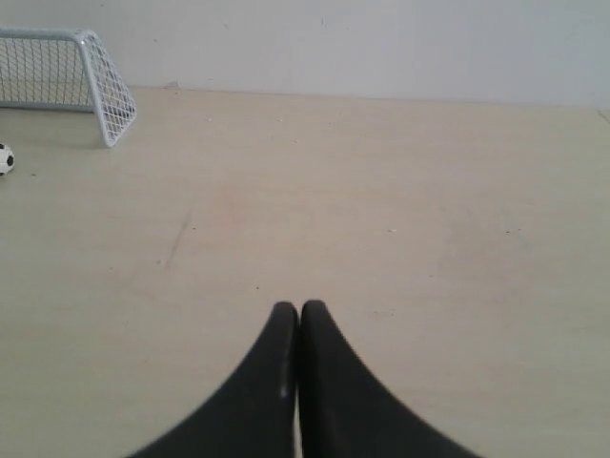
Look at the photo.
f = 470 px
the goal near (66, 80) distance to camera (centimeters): 67.6
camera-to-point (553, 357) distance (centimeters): 32.5
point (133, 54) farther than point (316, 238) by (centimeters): 23.9
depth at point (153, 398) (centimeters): 29.3
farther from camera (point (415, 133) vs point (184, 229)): point (415, 133)
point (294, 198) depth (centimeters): 47.1
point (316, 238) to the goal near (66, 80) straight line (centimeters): 48.0
